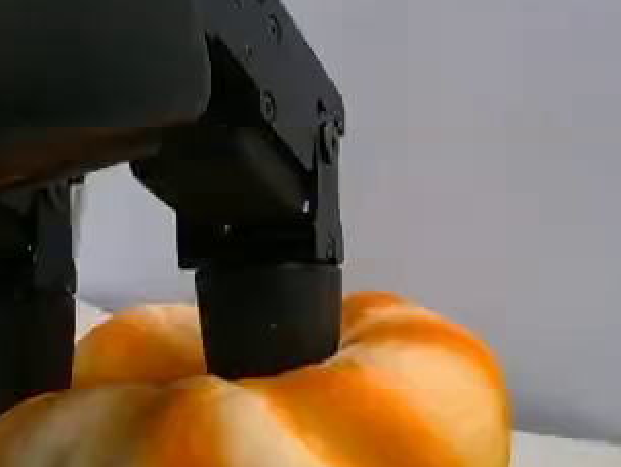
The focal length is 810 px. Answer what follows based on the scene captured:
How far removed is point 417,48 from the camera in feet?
1.398

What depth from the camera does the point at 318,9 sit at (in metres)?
0.426

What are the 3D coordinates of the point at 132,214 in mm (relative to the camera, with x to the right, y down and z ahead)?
(-106, -11, 475)

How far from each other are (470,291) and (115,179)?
21.3 centimetres

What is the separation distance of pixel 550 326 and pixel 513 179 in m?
0.090

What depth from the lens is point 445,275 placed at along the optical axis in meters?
0.464

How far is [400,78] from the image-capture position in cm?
43.2

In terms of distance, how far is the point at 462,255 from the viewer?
1.509 feet

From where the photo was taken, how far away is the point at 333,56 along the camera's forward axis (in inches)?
17.00

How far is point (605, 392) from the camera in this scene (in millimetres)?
479

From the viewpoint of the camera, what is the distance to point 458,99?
0.432 m

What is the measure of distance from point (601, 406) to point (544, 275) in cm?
9.2

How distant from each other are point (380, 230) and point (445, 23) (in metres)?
0.112

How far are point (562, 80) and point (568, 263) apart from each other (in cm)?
9.8

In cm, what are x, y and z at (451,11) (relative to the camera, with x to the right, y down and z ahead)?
(6.8, -10.8, 41.9)

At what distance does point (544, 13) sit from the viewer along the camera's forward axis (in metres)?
0.415

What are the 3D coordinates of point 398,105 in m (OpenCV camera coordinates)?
(0.044, -0.065, 0.436)

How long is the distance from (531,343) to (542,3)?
184mm
